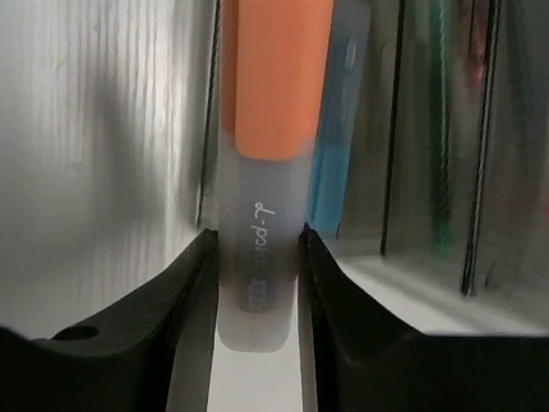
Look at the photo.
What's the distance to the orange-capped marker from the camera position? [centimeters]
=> That's 10.3cm.
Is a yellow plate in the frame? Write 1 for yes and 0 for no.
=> 0
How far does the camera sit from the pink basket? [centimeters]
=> No pink basket in view, so I can't say.
